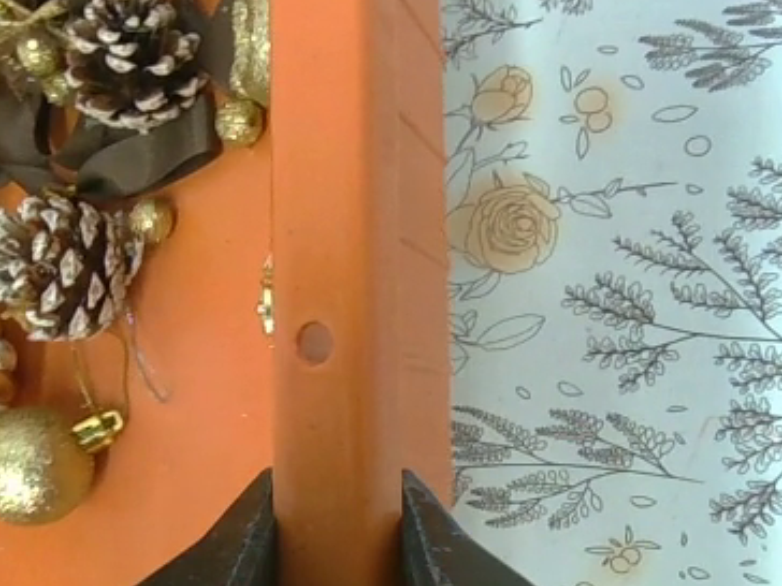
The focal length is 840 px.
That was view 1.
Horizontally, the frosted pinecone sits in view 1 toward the left.
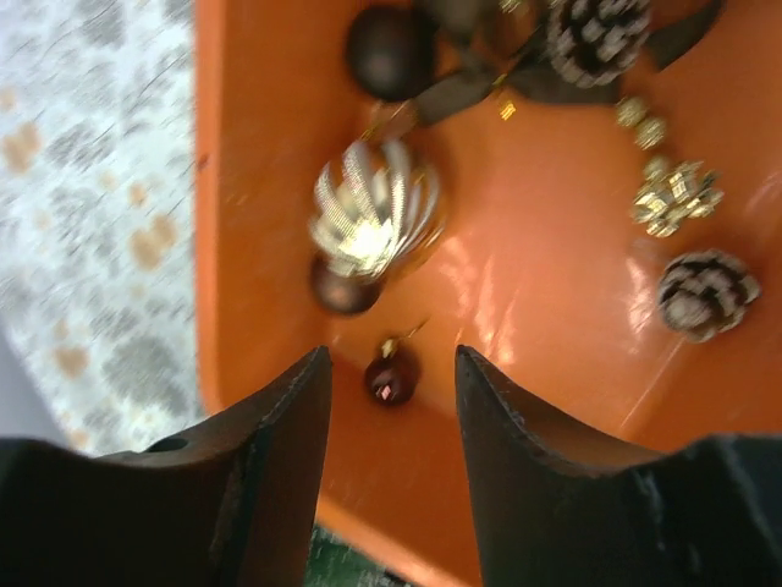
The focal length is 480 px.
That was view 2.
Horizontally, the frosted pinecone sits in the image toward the right.
